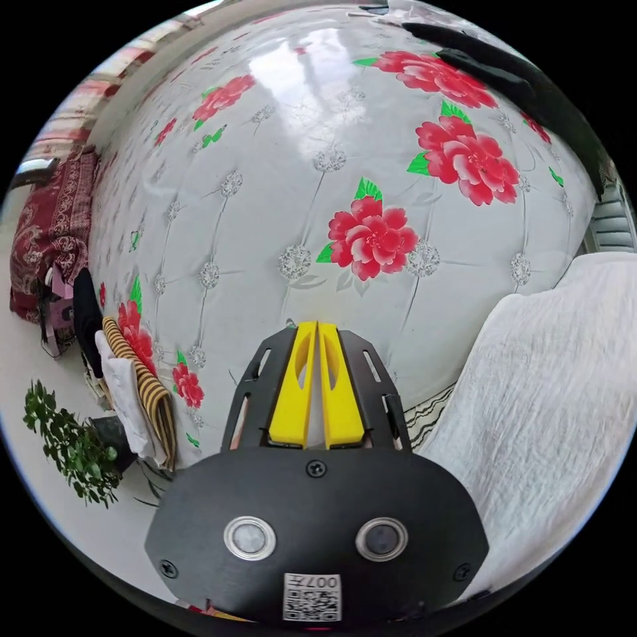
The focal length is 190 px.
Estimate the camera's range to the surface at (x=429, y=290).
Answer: 132 mm
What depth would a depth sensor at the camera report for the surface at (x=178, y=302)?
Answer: 197 mm
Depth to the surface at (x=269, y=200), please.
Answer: 152 mm
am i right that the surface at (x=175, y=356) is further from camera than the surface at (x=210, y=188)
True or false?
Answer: true
